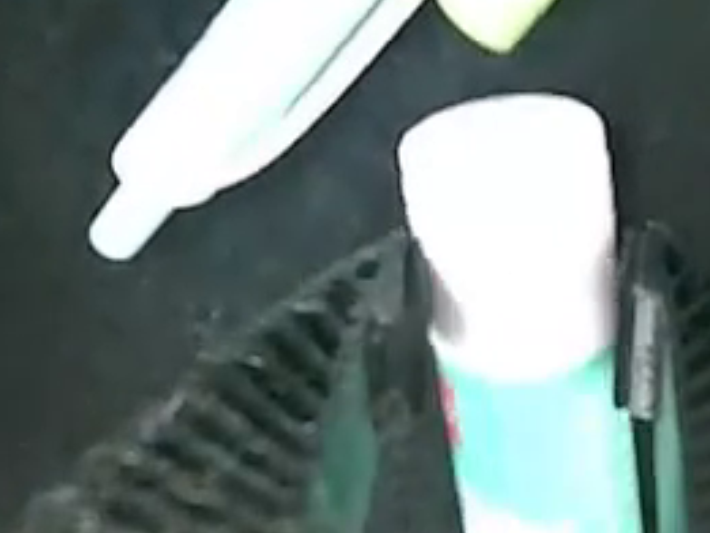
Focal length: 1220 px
| the spot at <191, 80> depth estimate | 12.5 centimeters |
| the spot at <341, 148> camera depth | 13.0 centimeters |
| the spot at <670, 246> camera depth | 12.4 centimeters |
| the spot at <191, 80> distance from the spot at <689, 276> | 5.3 centimeters |
| the spot at <689, 276> camera range | 12.0 centimeters |
